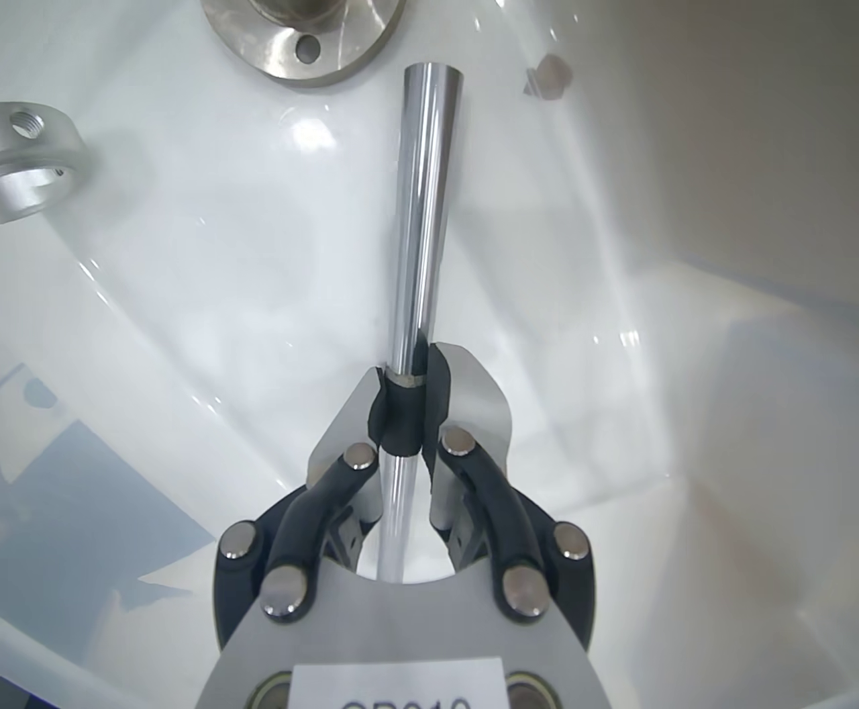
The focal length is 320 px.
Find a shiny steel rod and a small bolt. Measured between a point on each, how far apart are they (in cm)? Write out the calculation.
Shiny steel rod: pixel (420, 220), depth ~ 9.5 cm
Small bolt: pixel (546, 75), depth ~ 8.6 cm
Offset in the image plane ~ 5.4 cm
Depth offset = 9.5 - 8.6 = 0.9 cm
Distance = sqrt(offset in the image plane**2 + depth offset**2) = sqrt(5.4**2 + 0.9**2) = 5.5 cm
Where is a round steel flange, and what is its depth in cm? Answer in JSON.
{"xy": [306, 32], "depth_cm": 7.9}
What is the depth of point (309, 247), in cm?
10.7
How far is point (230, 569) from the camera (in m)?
0.064
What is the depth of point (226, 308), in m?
0.116
